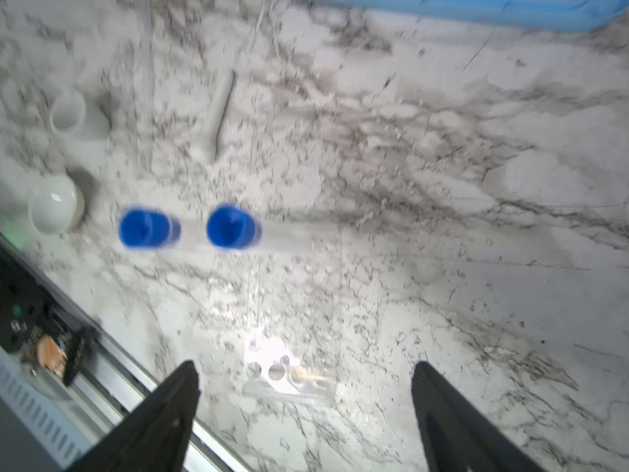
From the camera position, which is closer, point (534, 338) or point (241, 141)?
point (534, 338)

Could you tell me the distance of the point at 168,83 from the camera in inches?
11.48

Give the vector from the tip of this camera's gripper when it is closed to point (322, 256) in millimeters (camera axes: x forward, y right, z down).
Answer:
(155, 11, -29)

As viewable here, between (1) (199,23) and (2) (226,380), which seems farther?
(1) (199,23)

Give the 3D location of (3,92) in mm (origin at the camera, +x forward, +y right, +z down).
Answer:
(328, -412, -177)

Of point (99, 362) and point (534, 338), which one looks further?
point (99, 362)

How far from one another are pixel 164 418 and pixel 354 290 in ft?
0.615

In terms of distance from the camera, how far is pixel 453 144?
24.2cm

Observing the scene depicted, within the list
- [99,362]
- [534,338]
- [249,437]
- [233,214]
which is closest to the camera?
[233,214]

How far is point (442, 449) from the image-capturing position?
0.269ft

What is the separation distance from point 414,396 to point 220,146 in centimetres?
26.6

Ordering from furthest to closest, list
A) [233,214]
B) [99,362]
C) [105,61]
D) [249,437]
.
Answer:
[105,61]
[99,362]
[249,437]
[233,214]

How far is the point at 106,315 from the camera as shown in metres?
0.280

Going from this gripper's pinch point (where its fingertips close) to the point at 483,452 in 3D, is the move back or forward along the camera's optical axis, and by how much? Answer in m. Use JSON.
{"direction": "back", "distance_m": 0.034}

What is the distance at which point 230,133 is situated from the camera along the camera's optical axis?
275 mm

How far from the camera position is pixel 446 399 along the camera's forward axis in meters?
0.077

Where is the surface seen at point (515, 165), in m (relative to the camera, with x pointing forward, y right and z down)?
(0.233, 0.173, -0.058)

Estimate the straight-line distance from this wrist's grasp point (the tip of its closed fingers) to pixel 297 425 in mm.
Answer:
186

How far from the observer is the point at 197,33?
0.291 meters

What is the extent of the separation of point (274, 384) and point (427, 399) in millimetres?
194

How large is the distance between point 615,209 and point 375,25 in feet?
0.842

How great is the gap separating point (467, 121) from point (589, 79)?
10.0 centimetres

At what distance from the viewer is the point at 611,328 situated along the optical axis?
215mm

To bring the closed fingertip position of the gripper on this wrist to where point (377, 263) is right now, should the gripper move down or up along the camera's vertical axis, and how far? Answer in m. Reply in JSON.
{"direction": "up", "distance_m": 0.024}

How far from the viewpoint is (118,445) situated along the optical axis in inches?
2.36

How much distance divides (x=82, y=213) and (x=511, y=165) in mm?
434

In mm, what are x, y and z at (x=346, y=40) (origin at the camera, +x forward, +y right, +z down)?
(264, 32, -187)
